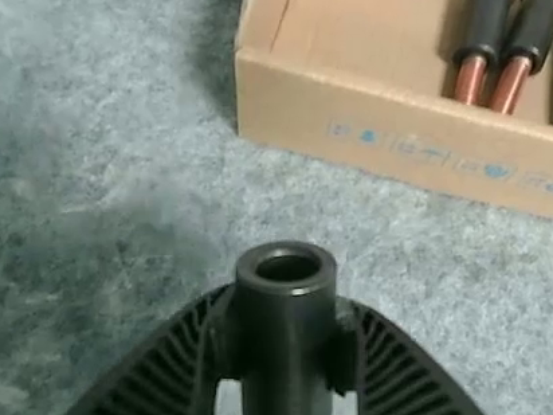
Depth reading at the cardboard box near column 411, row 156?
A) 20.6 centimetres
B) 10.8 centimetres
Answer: A
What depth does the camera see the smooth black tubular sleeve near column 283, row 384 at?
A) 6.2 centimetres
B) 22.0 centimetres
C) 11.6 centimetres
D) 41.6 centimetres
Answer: C
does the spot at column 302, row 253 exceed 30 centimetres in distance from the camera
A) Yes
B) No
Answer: B
